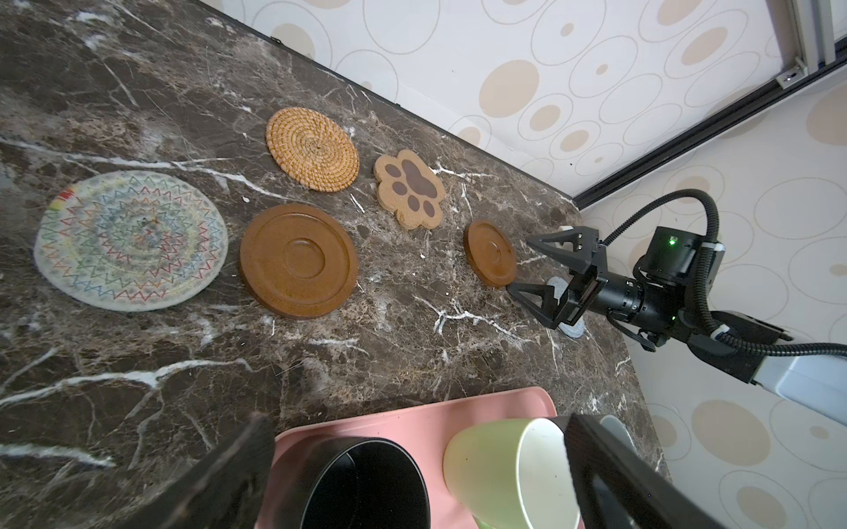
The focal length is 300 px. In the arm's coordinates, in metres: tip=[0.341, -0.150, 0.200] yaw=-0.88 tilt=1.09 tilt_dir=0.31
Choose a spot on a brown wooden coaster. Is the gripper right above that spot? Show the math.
Brown wooden coaster: pixel (298, 252)
Where the gripper would land: (274, 439)
Error right in the image ≈ -0.012 m, after correcting for the viewing angle (in raw pixels, the point is right of the landing spot)
Error up in the image ≈ 0.149 m
Image right, in the arm's axes = (cos(yaw), sin(yaw)) = (cos(-0.88), sin(-0.88)) = (0.637, -0.771)
Image up, in the arm's axes = (-sin(yaw), cos(yaw)) = (0.771, 0.637)
Move = error right × image right + error up × image up = -0.012 × (0.637, -0.771) + 0.149 × (0.771, 0.637) = (0.107, 0.104) m
Goal = tip + move = (0.341, -0.150) + (0.107, 0.104) = (0.448, -0.046) m
Distance to move = √(0.107² + 0.104²) = 0.149 m
Lined up (within 0.02 m)? 0.149 ≥ 0.02, so no
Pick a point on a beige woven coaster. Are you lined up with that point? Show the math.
Beige woven coaster: pixel (313, 151)
Where the gripper would land: (274, 439)
Error right in the image ≈ -0.020 m, after correcting for the viewing angle (in raw pixels, the point is right of the landing spot)
Error up in the image ≈ 0.273 m
Image right, in the arm's axes = (cos(yaw), sin(yaw)) = (cos(-0.88), sin(-0.88)) = (0.637, -0.771)
Image up, in the arm's axes = (-sin(yaw), cos(yaw)) = (0.771, 0.637)
Move = error right × image right + error up × image up = -0.020 × (0.637, -0.771) + 0.273 × (0.771, 0.637) = (0.198, 0.189) m
Goal = tip + move = (0.341, -0.150) + (0.198, 0.189) = (0.539, 0.039) m
Distance to move = √(0.198² + 0.189²) = 0.274 m
Lined up (within 0.02 m)? 0.274 ≥ 0.02, so no
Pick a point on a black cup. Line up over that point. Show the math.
Black cup: pixel (351, 482)
Where the gripper would land: (274, 439)
Error right in the image ≈ 0.065 m
Error up in the image ≈ -0.029 m
Image right, in the arm's axes = (cos(yaw), sin(yaw)) = (cos(-0.88), sin(-0.88)) = (0.637, -0.771)
Image up, in the arm's axes = (-sin(yaw), cos(yaw)) = (0.771, 0.637)
Move = error right × image right + error up × image up = 0.065 × (0.637, -0.771) + (-0.029) × (0.771, 0.637) = (0.019, -0.069) m
Goal = tip + move = (0.341, -0.150) + (0.019, -0.069) = (0.360, -0.219) m
Distance to move = √(0.019² + (-0.069)²) = 0.072 m
Lined up to begin with (within 0.02 m)? 0.072 ≥ 0.02, so no
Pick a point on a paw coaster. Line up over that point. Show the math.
Paw coaster: pixel (410, 193)
Where the gripper would land: (274, 439)
Error right in the image ≈ 0.113 m
Error up in the image ≈ 0.279 m
Image right, in the arm's axes = (cos(yaw), sin(yaw)) = (cos(-0.88), sin(-0.88)) = (0.637, -0.771)
Image up, in the arm's axes = (-sin(yaw), cos(yaw)) = (0.771, 0.637)
Move = error right × image right + error up × image up = 0.113 × (0.637, -0.771) + 0.279 × (0.771, 0.637) = (0.287, 0.091) m
Goal = tip + move = (0.341, -0.150) + (0.287, 0.091) = (0.628, -0.059) m
Distance to move = √(0.287² + 0.091²) = 0.301 m
Lined up to begin with (within 0.02 m)? 0.301 ≥ 0.02, so no
